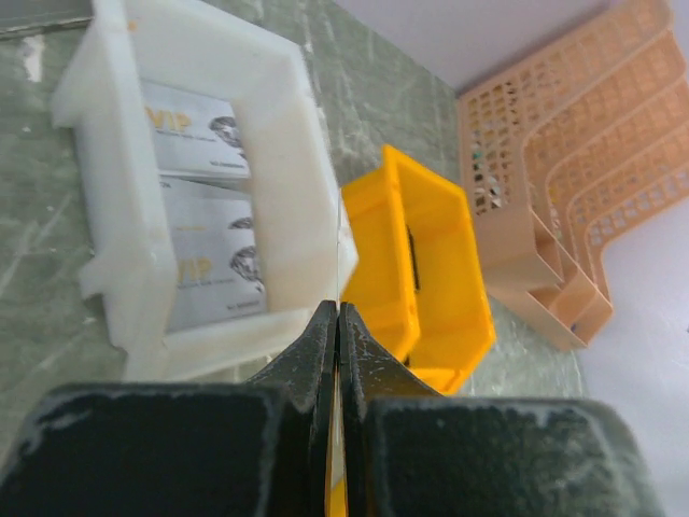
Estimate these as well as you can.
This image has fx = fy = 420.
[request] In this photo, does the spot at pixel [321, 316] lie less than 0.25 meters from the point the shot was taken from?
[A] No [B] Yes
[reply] [B]
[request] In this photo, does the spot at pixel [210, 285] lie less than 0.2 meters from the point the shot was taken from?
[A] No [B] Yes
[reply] [A]
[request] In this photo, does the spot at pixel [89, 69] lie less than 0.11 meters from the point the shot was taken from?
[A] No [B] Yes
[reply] [A]
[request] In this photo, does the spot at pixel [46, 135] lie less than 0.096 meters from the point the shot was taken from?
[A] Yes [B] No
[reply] [B]
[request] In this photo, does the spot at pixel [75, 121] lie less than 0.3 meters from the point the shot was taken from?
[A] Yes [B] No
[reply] [A]
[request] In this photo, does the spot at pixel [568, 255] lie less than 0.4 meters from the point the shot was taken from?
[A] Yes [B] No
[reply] [B]
